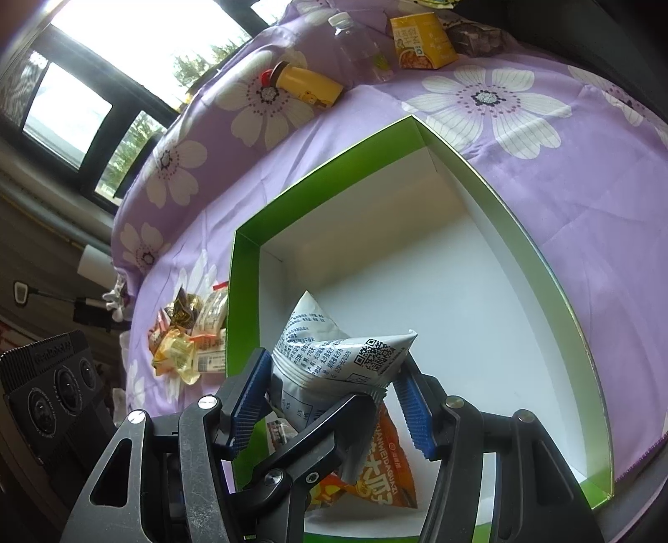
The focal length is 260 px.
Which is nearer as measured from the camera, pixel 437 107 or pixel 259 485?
pixel 259 485

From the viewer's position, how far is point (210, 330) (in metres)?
0.285

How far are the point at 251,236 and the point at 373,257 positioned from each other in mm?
122

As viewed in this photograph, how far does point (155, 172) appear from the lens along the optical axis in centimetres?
49.6

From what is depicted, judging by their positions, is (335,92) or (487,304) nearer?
(487,304)

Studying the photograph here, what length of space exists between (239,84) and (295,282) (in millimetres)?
474

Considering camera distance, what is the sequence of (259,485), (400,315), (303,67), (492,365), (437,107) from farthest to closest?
(303,67)
(437,107)
(400,315)
(492,365)
(259,485)

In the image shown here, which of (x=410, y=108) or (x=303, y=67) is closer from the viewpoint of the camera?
(x=410, y=108)

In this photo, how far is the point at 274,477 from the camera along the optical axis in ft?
0.210

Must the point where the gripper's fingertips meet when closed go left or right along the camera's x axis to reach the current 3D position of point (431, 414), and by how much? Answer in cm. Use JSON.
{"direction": "right", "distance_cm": 3.1}

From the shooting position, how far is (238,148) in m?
0.484

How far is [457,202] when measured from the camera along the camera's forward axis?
193mm

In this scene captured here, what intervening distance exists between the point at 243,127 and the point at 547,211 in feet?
1.823

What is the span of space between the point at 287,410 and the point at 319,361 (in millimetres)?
27

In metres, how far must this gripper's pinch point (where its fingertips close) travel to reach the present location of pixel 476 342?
0.096

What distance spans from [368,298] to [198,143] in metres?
0.538

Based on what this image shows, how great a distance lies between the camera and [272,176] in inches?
15.32

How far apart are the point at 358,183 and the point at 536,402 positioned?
22.1 centimetres

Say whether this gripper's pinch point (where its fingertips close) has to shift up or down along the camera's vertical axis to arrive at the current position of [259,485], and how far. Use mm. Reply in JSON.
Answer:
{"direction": "down", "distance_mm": 28}

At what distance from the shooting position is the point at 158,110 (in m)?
0.774

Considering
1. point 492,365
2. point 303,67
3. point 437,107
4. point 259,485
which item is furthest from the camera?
point 303,67

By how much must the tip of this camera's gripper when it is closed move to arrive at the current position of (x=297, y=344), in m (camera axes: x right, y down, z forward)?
(-0.015, -0.013, -0.027)

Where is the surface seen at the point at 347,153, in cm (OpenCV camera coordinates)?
(1.3, -10.9, 19.1)

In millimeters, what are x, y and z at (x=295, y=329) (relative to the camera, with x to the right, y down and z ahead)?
(-16, 20, 115)

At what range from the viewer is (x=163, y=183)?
51.0 centimetres

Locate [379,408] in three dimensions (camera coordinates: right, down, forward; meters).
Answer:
(0.020, 0.051, 0.097)

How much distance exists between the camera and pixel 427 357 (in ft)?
0.536
